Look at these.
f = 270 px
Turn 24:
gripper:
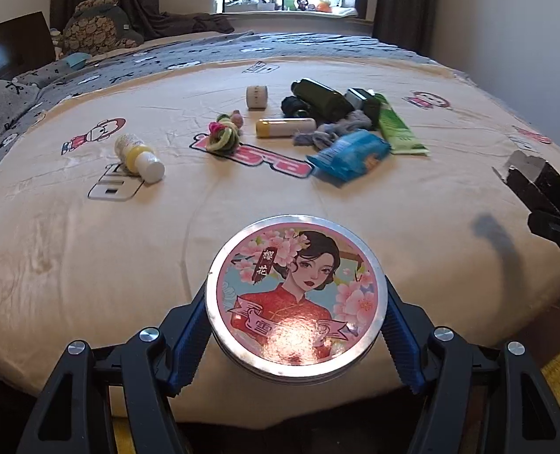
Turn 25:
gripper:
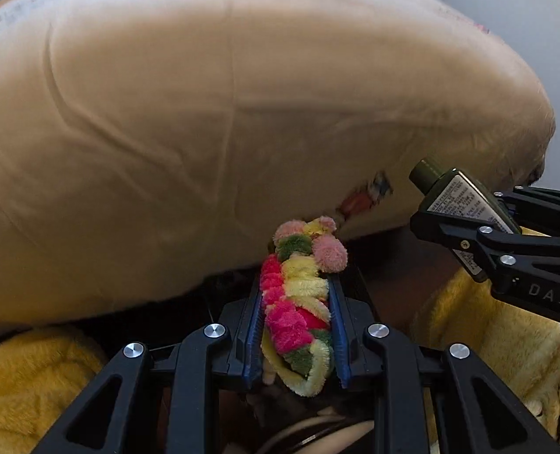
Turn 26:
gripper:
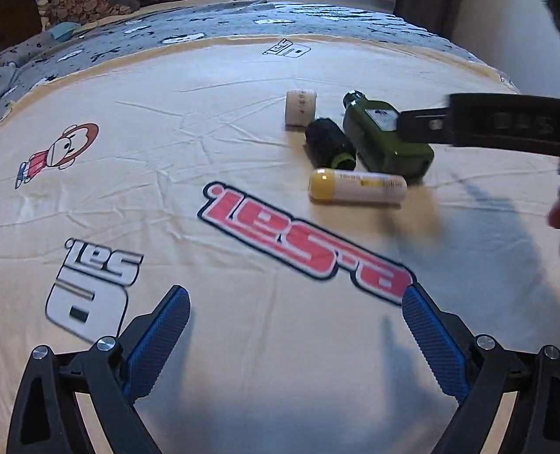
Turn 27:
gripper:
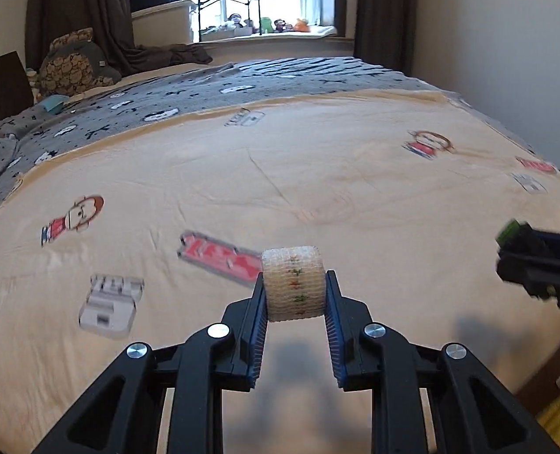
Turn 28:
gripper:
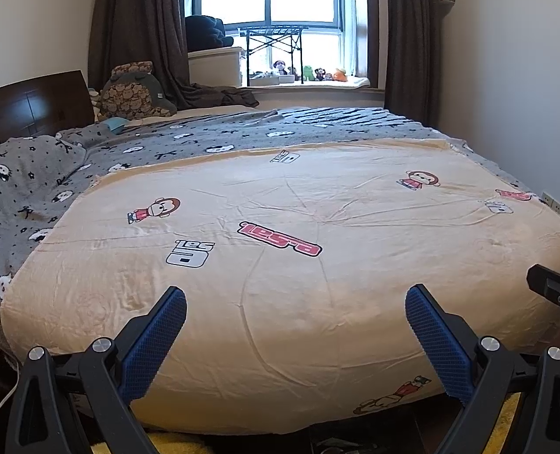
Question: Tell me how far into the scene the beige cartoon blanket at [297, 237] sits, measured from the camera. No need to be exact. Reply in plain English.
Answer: Somewhere near 412 mm.

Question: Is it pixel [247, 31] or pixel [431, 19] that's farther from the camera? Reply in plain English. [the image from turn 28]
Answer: That would be pixel [247, 31].

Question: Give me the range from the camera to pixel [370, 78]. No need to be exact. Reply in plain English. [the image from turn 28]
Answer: Looks like 1696 mm.

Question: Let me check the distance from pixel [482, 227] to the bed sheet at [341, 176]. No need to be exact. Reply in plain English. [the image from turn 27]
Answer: I get 191 mm.

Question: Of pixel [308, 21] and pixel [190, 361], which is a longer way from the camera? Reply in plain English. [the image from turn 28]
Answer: Pixel [308, 21], it's more distant.

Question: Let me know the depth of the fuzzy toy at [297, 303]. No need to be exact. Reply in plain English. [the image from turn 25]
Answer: Roughly 97 mm.

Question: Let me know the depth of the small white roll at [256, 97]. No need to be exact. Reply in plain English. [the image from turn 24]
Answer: About 331 mm.

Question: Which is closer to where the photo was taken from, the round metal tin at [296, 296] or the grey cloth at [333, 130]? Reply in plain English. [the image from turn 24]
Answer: The round metal tin, I think.

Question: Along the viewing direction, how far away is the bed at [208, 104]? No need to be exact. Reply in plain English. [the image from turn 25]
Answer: I'd estimate 108 mm.

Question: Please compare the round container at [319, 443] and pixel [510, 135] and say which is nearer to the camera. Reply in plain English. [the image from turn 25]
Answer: Pixel [510, 135] is closest.

